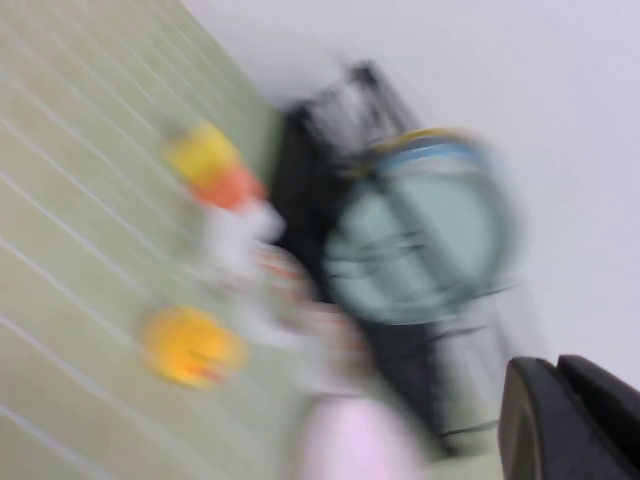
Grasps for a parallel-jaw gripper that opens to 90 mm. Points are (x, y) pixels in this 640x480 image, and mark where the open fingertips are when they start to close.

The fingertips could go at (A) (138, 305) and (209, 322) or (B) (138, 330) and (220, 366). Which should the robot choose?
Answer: B

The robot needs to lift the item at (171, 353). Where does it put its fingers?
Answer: [[184, 292], [197, 417]]

